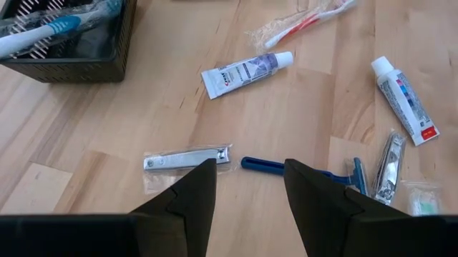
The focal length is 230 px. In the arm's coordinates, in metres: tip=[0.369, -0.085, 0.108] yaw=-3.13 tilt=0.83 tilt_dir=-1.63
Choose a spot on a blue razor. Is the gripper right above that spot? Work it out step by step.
Blue razor: at (266, 165)
Where the gripper would land: (233, 208)
Gap right in the picture ≈ 0.030 m
Gap up in the picture ≈ 0.037 m
Picture right, in the arm's axes = (cos(yaw), sin(yaw)) = (cos(-3.13), sin(-3.13)) = (-1.000, -0.012)
Picture up, in the arm's axes = (-sin(yaw), cos(yaw)) = (0.012, -1.000)
Move = gap right · picture right + gap up · picture up = 0.030 · (-1.000, -0.012) + 0.037 · (0.012, -1.000) = (-0.030, -0.037) m
Goal = tip + move = (0.369, -0.085) + (-0.030, -0.037) = (0.339, -0.122) m
Length of the move = √((-0.030)² + (-0.037)²) = 0.048 m
Lined up (within 0.02 m)? 0.048 ≥ 0.02, so no
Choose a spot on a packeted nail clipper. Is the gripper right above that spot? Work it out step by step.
Packeted nail clipper: at (187, 158)
Where the gripper would land: (233, 208)
Gap right in the picture ≈ -0.043 m
Gap up in the picture ≈ 0.040 m
Picture right, in the arm's axes = (cos(yaw), sin(yaw)) = (cos(-3.13), sin(-3.13)) = (-1.000, -0.012)
Picture up, in the arm's axes = (-sin(yaw), cos(yaw)) = (0.012, -1.000)
Move = gap right · picture right + gap up · picture up = -0.043 · (-1.000, -0.012) + 0.040 · (0.012, -1.000) = (0.043, -0.039) m
Goal = tip + move = (0.369, -0.085) + (0.043, -0.039) = (0.412, -0.124) m
Length of the move = √(0.043² + (-0.039)²) = 0.058 m
Lined up (within 0.02 m)? 0.058 ≥ 0.02, so no
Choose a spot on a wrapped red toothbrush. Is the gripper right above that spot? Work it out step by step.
Wrapped red toothbrush: at (304, 20)
Where the gripper would land: (233, 208)
Gap right in the picture ≈ 0.089 m
Gap up in the picture ≈ 0.225 m
Picture right, in the arm's axes = (cos(yaw), sin(yaw)) = (cos(-3.13), sin(-3.13)) = (-1.000, -0.012)
Picture up, in the arm's axes = (-sin(yaw), cos(yaw)) = (0.012, -1.000)
Move = gap right · picture right + gap up · picture up = 0.089 · (-1.000, -0.012) + 0.225 · (0.012, -1.000) = (-0.086, -0.226) m
Goal = tip + move = (0.369, -0.085) + (-0.086, -0.226) = (0.283, -0.311) m
Length of the move = √((-0.086)² + (-0.226)²) = 0.242 m
Lined up (within 0.02 m)? 0.242 ≥ 0.02, so no
